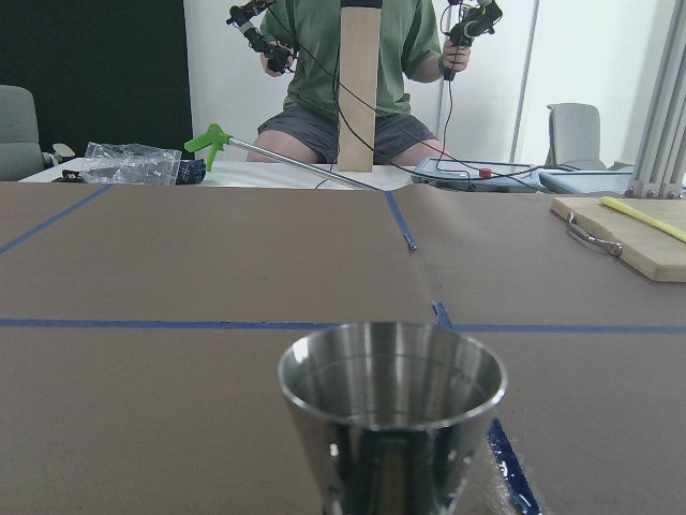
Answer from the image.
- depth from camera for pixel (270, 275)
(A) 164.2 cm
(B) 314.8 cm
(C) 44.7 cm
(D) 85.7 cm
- (C)
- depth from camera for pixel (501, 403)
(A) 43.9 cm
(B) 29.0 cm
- (B)
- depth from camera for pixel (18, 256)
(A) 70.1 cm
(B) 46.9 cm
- (B)
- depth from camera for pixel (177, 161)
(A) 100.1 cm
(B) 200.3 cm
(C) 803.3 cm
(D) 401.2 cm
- (A)
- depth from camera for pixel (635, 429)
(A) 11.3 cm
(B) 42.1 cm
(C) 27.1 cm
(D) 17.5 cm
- (C)
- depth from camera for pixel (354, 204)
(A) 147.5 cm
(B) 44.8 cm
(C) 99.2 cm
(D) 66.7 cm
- (D)
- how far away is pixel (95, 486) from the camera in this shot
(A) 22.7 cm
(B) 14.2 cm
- (A)
